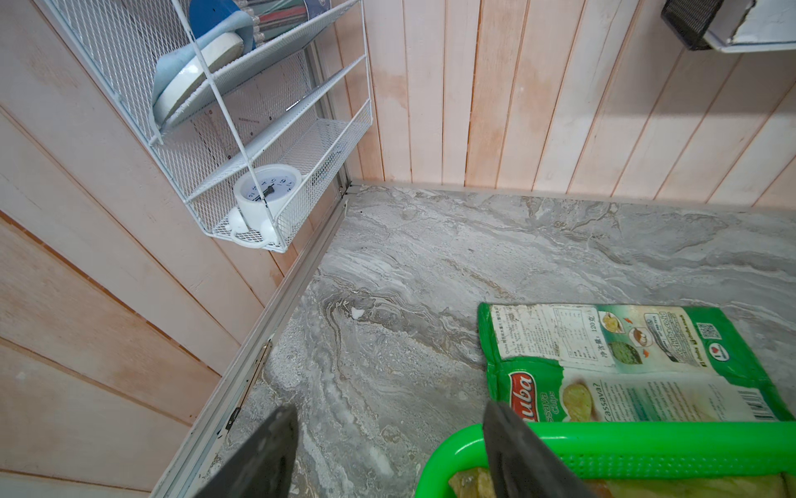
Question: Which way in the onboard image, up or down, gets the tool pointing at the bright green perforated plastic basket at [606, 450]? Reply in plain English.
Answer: Seen from the hand camera, aiming at the bright green perforated plastic basket calls for a shift down.

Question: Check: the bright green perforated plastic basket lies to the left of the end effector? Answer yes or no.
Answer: no

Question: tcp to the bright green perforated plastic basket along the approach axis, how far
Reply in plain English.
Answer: The approach-axis offset between the TCP and the bright green perforated plastic basket is 6.1cm.

